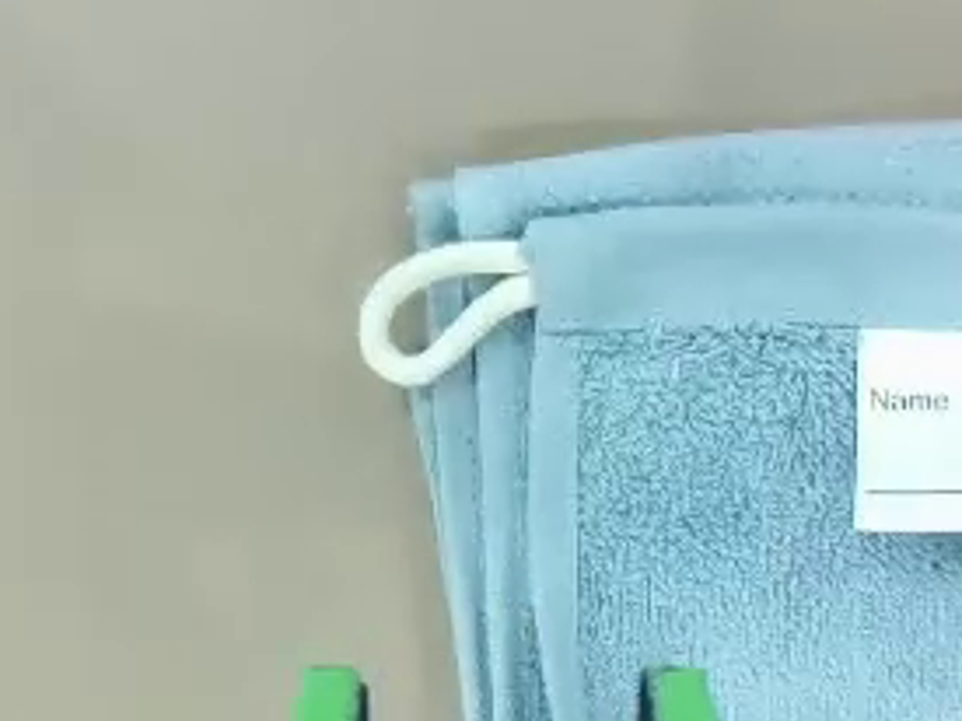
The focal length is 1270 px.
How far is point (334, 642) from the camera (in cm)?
23.2
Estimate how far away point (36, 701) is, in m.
0.249
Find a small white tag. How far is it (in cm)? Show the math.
Location: (956, 404)
Edge pixels: (956, 334), (956, 530)
Span in the image = 530 - 334 = 196 px
Real span ≈ 3.2 cm
Distance = focal length · real span / span in the image = 1270 · 3.2 / 196 = 20.7 cm
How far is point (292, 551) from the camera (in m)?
0.233
